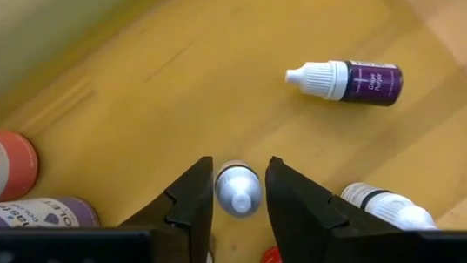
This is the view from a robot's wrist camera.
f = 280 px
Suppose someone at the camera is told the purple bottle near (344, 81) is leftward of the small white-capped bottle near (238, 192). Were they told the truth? No.
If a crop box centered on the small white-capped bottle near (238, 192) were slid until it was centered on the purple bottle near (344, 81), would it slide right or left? Right.
